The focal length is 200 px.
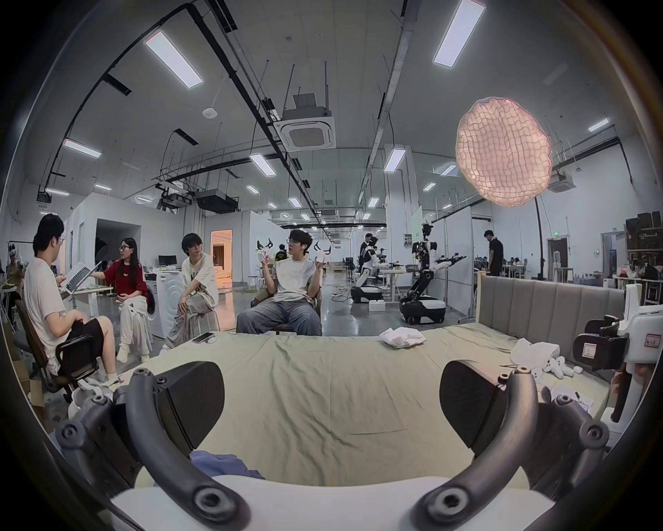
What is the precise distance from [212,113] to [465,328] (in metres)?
4.056

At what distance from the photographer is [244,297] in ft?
16.932

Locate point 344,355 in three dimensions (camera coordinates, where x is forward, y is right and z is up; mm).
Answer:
(926, 65, -451)

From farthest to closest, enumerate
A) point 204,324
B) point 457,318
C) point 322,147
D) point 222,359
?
point 322,147 → point 457,318 → point 204,324 → point 222,359

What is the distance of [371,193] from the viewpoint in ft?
23.770

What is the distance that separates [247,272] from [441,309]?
21.217 ft

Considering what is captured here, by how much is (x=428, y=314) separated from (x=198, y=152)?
822.5 cm

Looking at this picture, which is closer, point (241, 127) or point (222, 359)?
point (222, 359)

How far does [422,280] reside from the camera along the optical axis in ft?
9.145

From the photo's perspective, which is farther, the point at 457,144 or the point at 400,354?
the point at 457,144

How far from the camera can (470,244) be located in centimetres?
252.3

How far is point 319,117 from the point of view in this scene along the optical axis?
2.607 meters

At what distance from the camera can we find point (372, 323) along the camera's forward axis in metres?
2.944

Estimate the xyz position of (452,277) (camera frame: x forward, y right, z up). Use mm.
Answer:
(3169, 2228, -204)

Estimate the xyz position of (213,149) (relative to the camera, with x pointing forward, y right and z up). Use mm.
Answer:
(5174, -4097, 4036)

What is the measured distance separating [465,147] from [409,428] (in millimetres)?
1822

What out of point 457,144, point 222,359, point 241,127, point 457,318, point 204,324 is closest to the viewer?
point 222,359

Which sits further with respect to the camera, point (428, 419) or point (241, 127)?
point (241, 127)

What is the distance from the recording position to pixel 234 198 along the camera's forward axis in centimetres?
697.9

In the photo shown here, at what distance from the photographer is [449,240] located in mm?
3259

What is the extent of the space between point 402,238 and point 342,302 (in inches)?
119.31

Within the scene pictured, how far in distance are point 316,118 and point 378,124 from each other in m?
2.139

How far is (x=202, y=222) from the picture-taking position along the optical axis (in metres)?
6.696
